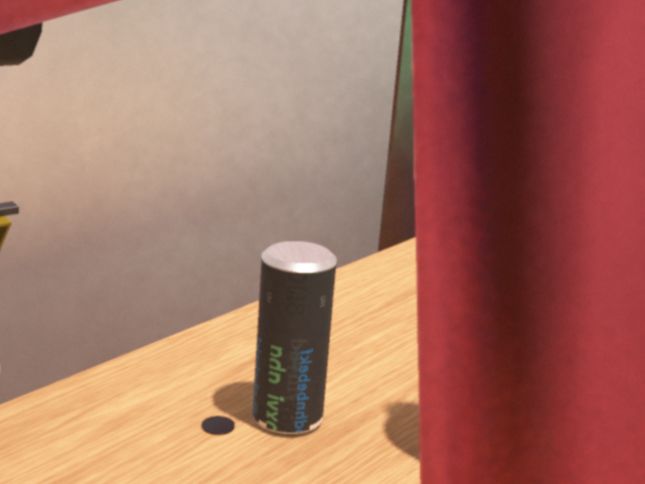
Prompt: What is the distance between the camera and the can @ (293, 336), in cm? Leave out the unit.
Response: 66.6

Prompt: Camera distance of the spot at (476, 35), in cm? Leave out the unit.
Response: 21.0

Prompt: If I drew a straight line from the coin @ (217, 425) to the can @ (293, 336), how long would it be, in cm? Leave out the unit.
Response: 9.4

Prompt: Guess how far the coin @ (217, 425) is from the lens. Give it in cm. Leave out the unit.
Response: 70.0

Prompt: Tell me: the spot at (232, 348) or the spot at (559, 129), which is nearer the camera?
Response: spot at (559, 129)

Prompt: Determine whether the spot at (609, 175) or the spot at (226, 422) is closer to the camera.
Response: spot at (609, 175)

